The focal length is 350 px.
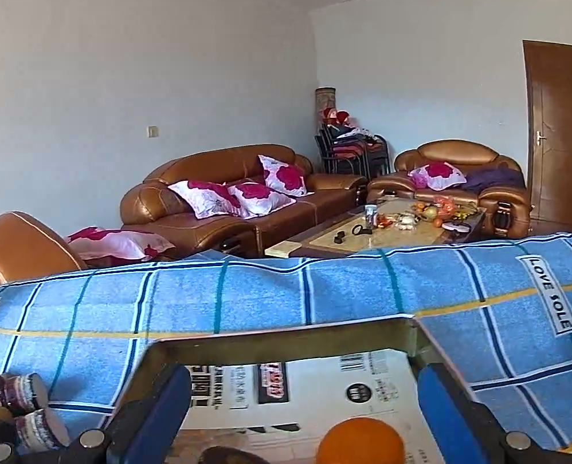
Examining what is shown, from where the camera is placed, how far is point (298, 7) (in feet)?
13.00

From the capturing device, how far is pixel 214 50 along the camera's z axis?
303.4 centimetres

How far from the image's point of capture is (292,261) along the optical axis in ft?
1.19

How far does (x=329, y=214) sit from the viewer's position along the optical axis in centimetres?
296.3

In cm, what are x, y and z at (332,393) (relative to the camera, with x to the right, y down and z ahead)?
(3.4, 11.7, 23.5)

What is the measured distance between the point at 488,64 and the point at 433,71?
684 mm

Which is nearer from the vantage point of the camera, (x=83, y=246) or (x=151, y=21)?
(x=83, y=246)

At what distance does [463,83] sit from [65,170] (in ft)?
13.34

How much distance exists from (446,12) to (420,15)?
0.33m

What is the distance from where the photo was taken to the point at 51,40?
1.79 metres

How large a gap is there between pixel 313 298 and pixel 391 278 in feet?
0.24

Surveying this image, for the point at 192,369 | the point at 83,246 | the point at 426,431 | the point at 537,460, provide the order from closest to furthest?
the point at 537,460, the point at 426,431, the point at 192,369, the point at 83,246

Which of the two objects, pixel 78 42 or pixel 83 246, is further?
pixel 78 42

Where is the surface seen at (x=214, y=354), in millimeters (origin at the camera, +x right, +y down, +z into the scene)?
(-56, 93, 254)

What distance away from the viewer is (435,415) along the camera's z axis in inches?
3.62

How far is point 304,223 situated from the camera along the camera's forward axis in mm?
2648

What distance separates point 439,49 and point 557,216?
2.43 m

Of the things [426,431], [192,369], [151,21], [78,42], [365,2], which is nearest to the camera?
[426,431]

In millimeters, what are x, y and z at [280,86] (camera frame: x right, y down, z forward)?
(-76, -1693, 3846)

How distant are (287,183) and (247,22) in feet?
6.34

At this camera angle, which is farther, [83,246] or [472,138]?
[472,138]

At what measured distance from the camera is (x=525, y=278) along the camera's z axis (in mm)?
280

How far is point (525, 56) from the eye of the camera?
9.857 ft
